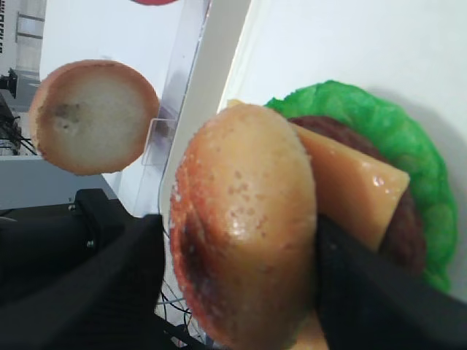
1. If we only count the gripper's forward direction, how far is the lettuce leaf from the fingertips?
Around 1.6 inches to go.
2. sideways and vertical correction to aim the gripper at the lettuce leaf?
Slide 2.4 inches right and 1.2 inches up.
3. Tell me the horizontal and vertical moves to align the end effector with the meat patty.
Approximately 2.3 inches right and 0.1 inches down.
